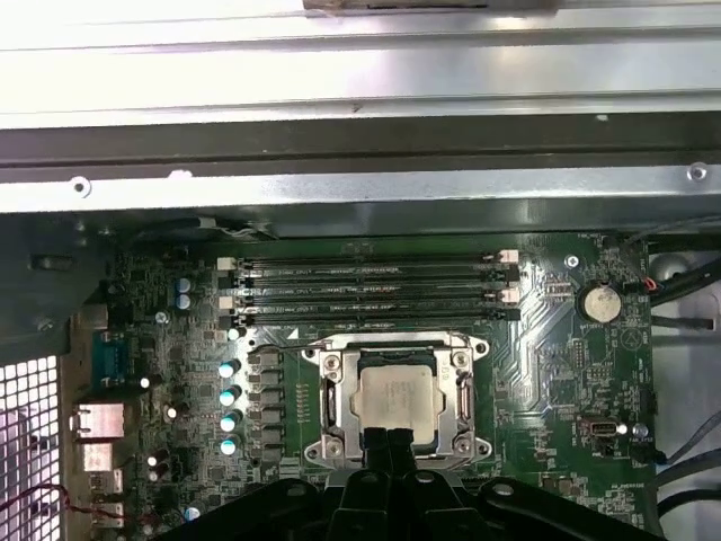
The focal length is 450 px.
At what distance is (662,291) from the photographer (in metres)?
0.255

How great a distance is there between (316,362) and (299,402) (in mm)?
24

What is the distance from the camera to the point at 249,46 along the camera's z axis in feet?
0.898

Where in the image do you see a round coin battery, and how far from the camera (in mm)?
(601, 302), 241 mm

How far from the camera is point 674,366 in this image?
260 millimetres

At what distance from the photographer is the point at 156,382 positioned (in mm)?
244

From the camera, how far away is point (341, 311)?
0.806 feet

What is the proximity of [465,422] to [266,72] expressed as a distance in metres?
0.236

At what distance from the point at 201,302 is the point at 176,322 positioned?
0.059 feet

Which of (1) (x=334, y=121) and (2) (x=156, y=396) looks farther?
(2) (x=156, y=396)

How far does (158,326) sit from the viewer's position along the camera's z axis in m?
0.247

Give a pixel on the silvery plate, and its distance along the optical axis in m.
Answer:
[340, 400], 0.239 m

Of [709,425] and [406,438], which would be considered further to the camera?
[709,425]

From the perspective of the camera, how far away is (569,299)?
247mm

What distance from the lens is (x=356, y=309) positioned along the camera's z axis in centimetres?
24.6

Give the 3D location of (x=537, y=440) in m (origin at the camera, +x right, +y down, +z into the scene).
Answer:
(0.099, 0.091, 0.245)

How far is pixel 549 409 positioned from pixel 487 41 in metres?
0.222

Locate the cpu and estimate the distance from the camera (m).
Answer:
[398,398], 0.238 m

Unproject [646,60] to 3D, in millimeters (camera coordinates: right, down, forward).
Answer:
(178, -133, 273)

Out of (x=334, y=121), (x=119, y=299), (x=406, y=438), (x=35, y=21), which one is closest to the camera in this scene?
(x=334, y=121)
